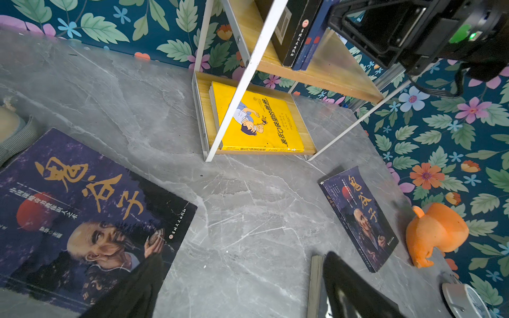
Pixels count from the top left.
Operator: The yellow book at column 262, row 128 is how far from the camera? I need it in inches.
Robot: around 15 inches
Operator: you're the gripper. is the portrait book at column 87, row 219 less than 5 inches from your fingertips?
Robot: no
Operator: From the jaws, how far left or right is the yellow book at column 262, row 128? I need it in inches.
Robot: right by 2 inches
